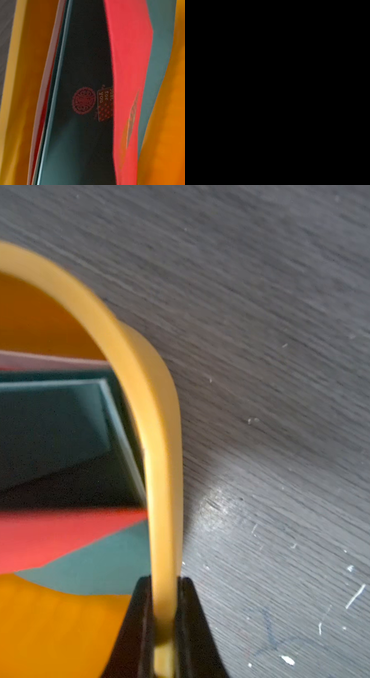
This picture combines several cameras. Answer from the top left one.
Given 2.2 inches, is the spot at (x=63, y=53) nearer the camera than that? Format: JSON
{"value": false}
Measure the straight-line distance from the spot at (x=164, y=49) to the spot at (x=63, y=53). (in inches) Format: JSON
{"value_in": 4.4}
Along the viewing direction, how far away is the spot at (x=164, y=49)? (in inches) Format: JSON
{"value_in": 7.0}
